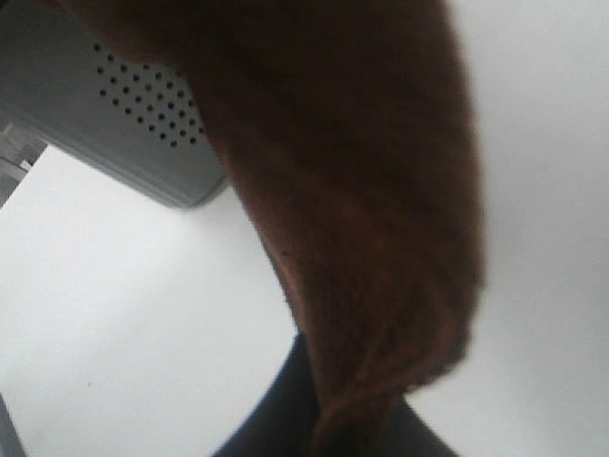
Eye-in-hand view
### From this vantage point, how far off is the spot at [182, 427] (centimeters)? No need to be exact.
32 centimeters

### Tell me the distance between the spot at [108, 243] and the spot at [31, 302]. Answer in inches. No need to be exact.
3 inches

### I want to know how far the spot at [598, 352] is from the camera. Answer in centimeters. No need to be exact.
22 centimeters

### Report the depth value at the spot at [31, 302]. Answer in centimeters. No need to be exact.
44 centimeters

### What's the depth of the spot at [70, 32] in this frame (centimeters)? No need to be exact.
27 centimeters

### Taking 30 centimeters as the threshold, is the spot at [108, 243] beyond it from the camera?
yes

